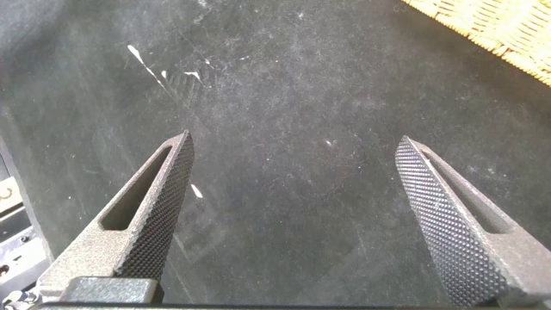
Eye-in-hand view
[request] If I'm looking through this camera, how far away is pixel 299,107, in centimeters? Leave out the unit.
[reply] 26.5
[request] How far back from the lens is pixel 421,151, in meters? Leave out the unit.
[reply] 0.115
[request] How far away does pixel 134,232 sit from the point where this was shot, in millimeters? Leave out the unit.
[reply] 82
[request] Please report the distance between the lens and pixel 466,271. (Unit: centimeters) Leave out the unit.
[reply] 8.3
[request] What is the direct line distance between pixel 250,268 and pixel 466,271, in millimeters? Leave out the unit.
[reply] 190
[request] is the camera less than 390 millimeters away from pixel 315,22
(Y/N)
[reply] Y
